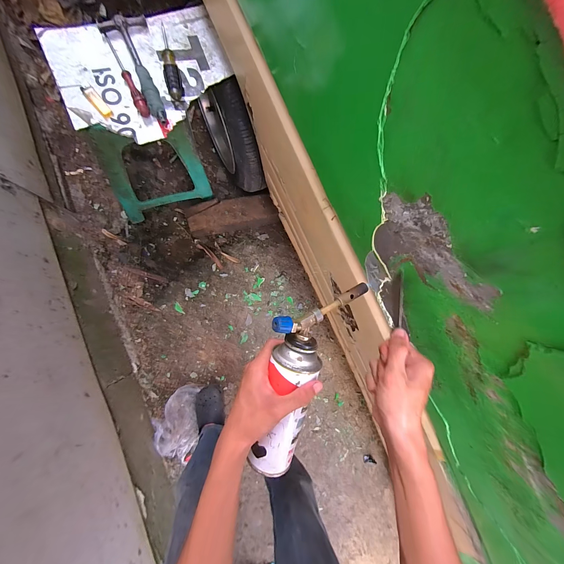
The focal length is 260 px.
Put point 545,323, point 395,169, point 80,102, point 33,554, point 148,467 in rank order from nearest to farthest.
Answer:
point 545,323 → point 395,169 → point 33,554 → point 80,102 → point 148,467

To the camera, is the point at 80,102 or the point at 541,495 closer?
the point at 541,495

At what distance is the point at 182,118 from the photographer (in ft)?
1.98

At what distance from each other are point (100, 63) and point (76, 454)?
33.65 inches

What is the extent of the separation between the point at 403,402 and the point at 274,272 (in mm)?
826

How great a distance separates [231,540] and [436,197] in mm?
419

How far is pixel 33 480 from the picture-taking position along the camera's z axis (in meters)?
0.45

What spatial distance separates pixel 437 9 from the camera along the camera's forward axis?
0.603ft

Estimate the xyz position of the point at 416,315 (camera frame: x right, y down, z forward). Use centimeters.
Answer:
(18.7, 4.7, 35.6)

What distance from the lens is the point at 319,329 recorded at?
108.0 cm

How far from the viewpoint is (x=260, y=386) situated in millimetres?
311

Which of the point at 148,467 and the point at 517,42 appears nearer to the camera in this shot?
the point at 517,42

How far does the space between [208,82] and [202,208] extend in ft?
1.44

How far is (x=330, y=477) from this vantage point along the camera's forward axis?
3.349 feet

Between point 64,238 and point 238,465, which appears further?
point 64,238

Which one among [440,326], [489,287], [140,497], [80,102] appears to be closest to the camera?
[489,287]

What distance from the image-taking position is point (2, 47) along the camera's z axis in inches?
31.36

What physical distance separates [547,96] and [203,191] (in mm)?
918

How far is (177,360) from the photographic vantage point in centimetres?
97.8

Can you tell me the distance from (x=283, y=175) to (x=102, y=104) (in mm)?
419

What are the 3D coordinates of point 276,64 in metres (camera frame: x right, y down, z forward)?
(-0.011, -0.470, 0.552)

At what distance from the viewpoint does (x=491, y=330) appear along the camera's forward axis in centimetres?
25.6

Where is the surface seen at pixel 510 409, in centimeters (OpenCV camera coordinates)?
(24.8, 13.9, 27.8)
